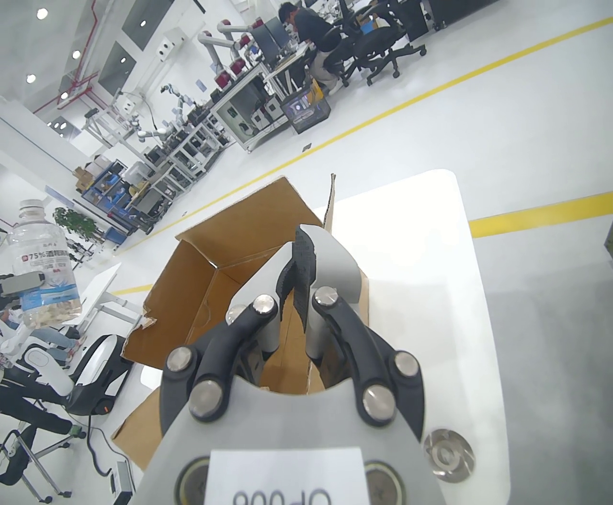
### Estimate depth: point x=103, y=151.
5.169 meters

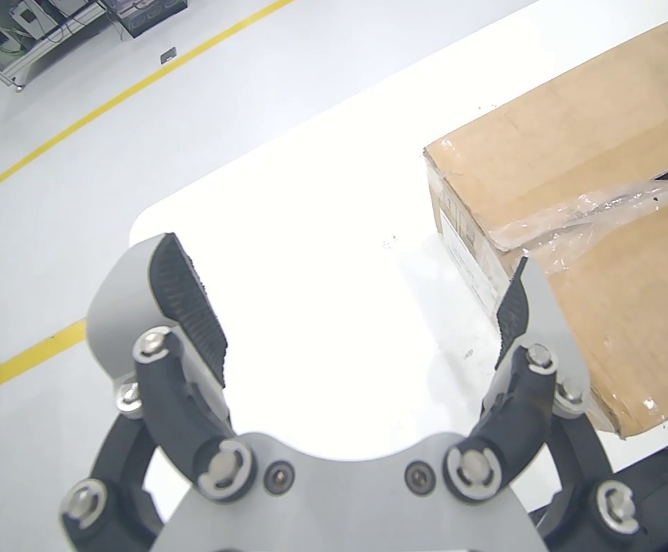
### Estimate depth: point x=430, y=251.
0.414 meters

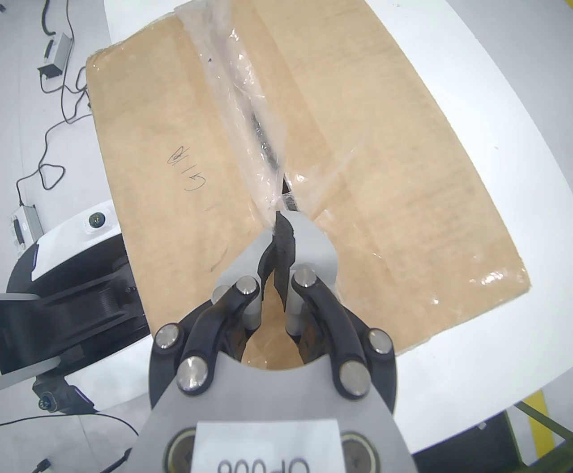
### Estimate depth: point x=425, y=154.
0.137 meters

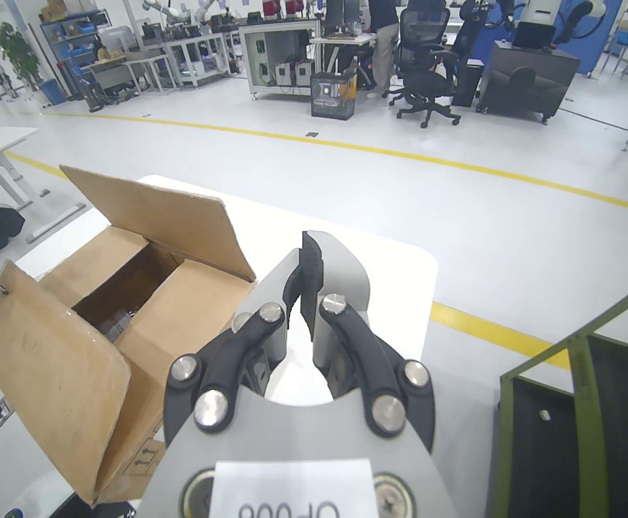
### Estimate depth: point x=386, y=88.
3.064 meters

